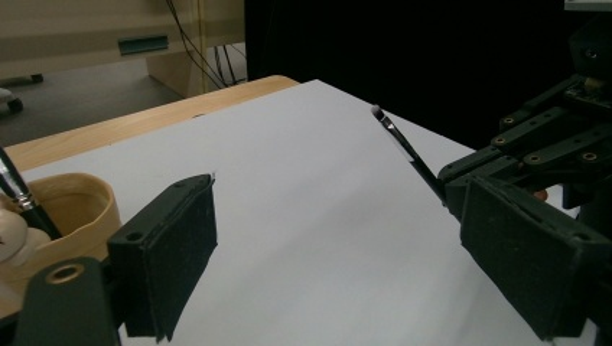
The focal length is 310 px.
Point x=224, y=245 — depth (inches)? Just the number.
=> 11.3
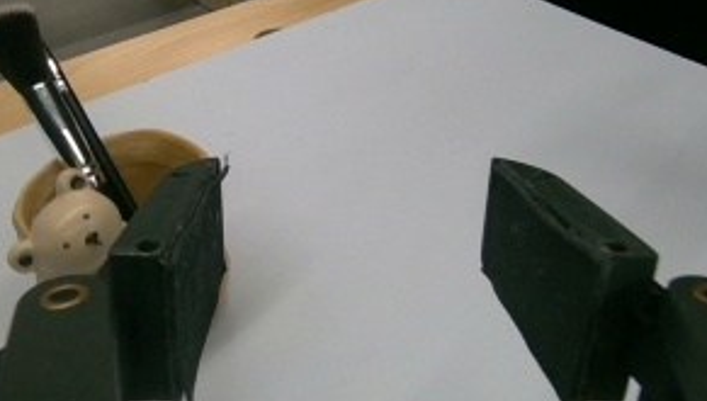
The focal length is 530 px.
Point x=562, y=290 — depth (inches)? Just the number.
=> 3.2
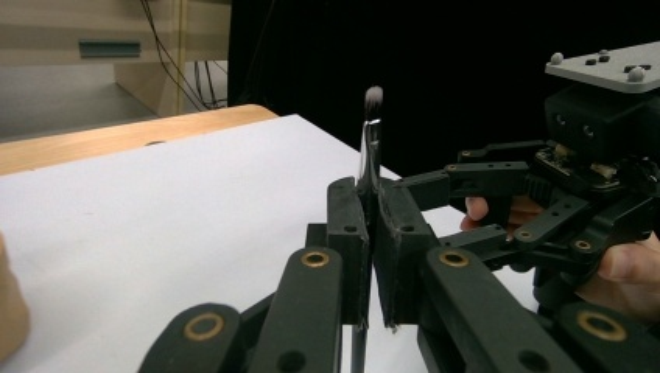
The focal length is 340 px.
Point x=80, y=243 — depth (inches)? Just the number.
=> 11.4
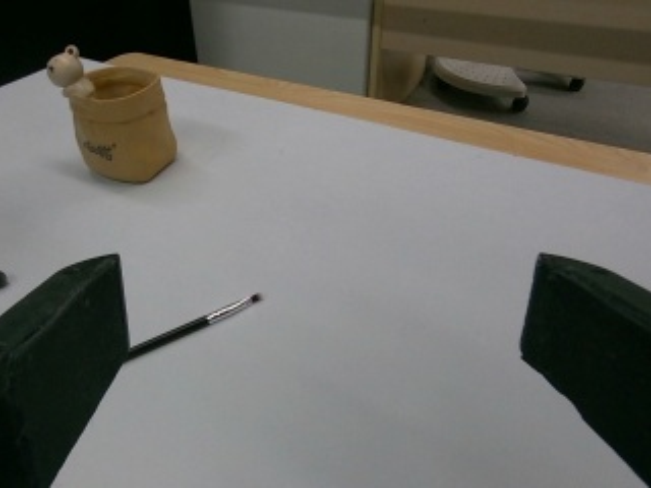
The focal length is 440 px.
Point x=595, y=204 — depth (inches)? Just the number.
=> 13.8
